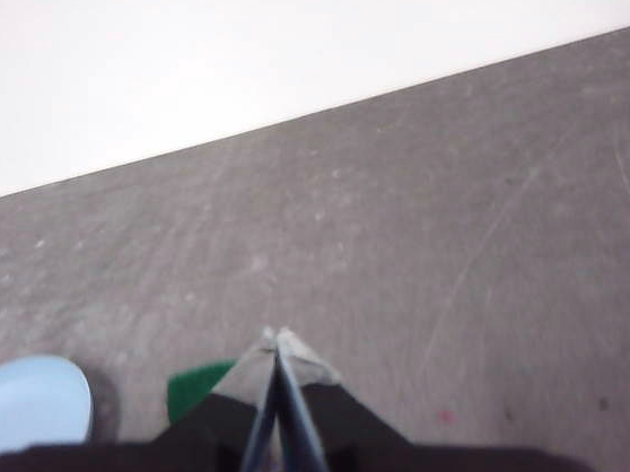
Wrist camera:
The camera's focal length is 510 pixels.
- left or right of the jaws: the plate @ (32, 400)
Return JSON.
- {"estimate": "left"}
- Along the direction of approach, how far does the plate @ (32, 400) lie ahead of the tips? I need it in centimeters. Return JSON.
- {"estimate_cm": 26.2}
